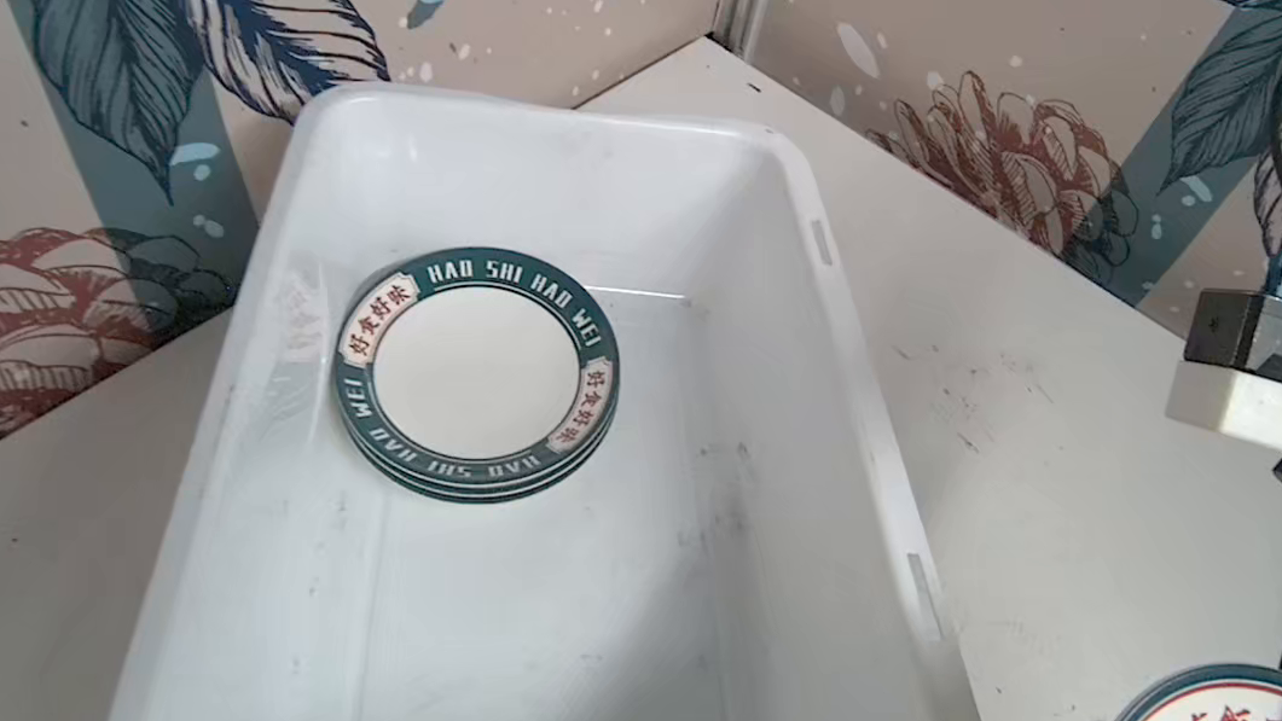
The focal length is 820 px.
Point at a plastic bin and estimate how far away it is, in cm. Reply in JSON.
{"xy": [521, 658], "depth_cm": 44.8}
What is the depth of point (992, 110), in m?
0.807
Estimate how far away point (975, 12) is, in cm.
76.9
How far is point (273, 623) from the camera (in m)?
0.402
